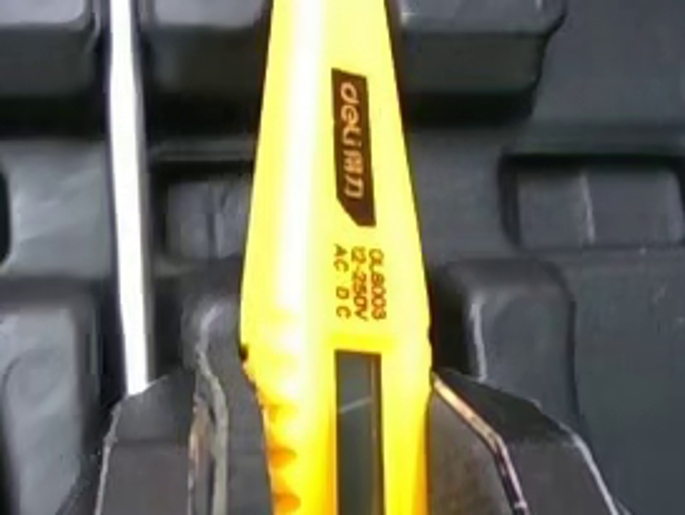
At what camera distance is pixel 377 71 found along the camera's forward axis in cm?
11.0

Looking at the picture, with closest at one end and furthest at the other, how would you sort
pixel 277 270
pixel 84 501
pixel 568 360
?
pixel 84 501, pixel 277 270, pixel 568 360

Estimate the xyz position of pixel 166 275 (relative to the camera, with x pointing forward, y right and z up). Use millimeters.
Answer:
(120, -22, -2)

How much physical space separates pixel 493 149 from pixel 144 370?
0.184 ft

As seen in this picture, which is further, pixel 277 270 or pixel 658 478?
pixel 658 478

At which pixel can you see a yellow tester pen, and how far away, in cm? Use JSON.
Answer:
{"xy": [327, 184], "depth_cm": 9.9}

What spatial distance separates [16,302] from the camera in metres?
0.108

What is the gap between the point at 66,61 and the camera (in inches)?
4.67

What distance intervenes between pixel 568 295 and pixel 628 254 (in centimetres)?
1.5

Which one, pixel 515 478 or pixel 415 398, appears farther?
pixel 415 398

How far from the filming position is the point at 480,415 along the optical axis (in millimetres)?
86

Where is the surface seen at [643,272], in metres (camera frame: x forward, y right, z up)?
(0.133, 0.039, -0.002)

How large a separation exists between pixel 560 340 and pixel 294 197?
4.1 centimetres

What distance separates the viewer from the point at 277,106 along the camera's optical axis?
10.4cm

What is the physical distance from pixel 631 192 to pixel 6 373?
85 millimetres

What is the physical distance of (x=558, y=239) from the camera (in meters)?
0.136

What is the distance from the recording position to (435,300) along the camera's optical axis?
0.121 m

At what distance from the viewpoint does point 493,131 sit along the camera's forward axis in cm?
13.5
